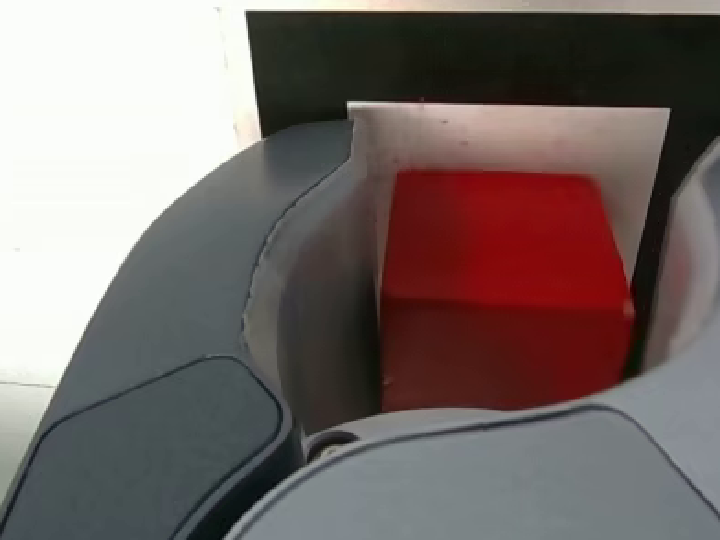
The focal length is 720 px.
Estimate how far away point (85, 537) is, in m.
0.061
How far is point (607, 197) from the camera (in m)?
0.147
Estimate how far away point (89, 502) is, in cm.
6.3
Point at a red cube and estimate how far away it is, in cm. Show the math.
Pixel: (506, 294)
Opposite edges: (382, 291), (626, 287)
Apparent size = √((626 − 382)² + (291 − 287)²) = 244 px
Actual size ≈ 3.9 cm
Depth = focal length × actual size ÷ apparent size = 720 × 3.9 ÷ 244 = 11.5 cm
